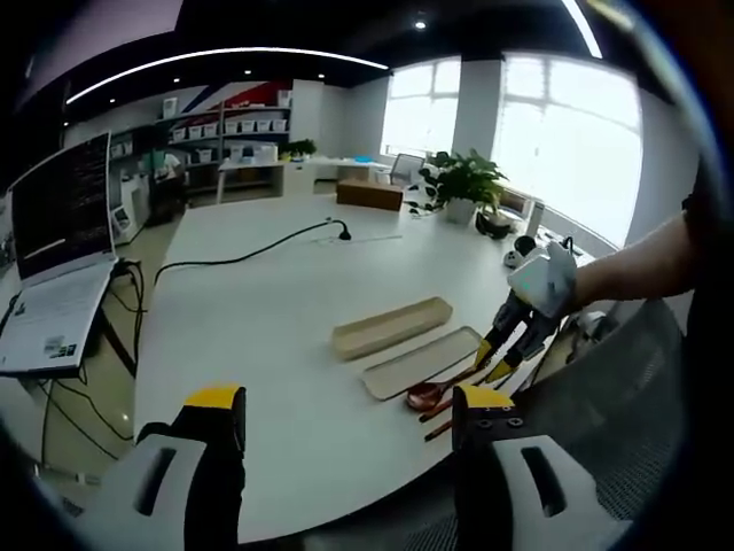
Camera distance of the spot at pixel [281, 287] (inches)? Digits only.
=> 18.6
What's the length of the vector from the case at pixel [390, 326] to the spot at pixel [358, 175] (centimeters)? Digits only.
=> 351.3
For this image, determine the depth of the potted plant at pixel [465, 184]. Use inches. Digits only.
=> 36.7
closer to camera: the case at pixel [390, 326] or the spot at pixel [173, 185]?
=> case at pixel [390, 326]
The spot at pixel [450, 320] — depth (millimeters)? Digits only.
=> 429
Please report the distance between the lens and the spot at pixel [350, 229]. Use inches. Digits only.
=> 30.7
